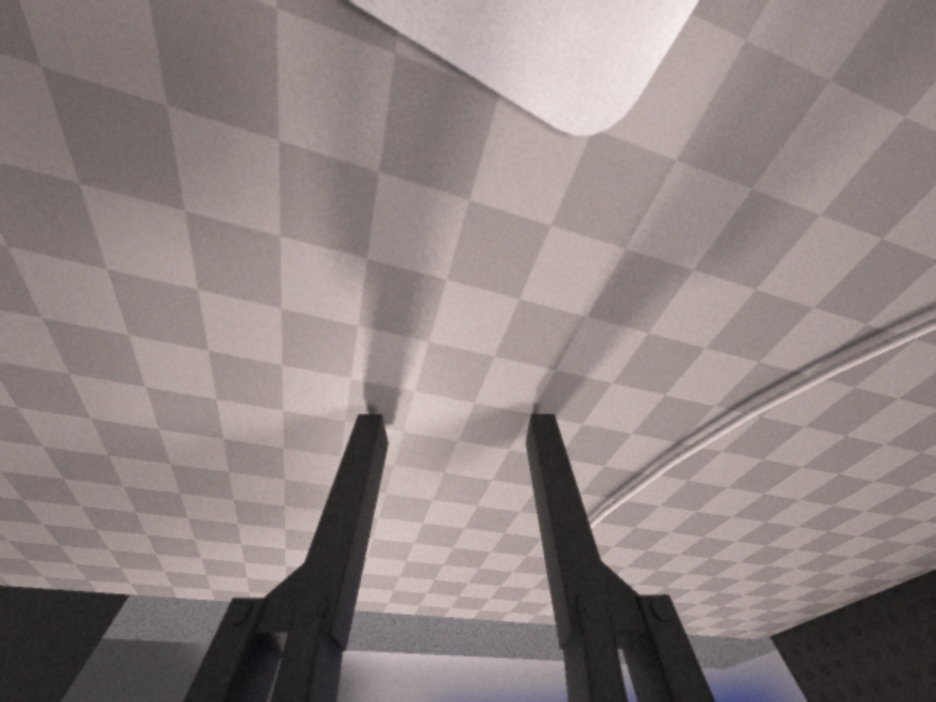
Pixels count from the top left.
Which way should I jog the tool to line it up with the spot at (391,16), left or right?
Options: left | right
left
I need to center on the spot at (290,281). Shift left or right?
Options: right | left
left
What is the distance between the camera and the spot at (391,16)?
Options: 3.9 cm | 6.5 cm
6.5 cm
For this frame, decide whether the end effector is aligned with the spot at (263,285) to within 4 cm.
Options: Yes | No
No
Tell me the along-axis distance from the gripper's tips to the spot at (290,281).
0.7 cm
